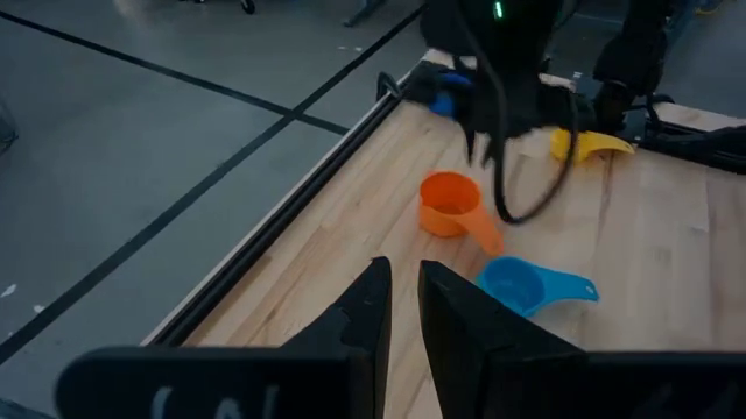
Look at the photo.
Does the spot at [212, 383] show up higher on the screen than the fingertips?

no

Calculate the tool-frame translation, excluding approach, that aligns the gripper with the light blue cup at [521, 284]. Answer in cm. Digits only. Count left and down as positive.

-15.9, 17.3

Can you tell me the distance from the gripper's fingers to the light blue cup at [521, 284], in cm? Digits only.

37.3

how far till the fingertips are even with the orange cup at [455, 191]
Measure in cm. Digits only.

41.1

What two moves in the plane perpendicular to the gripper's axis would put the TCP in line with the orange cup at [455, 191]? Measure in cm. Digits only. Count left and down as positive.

-10.0, 9.7

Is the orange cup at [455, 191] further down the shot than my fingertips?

no

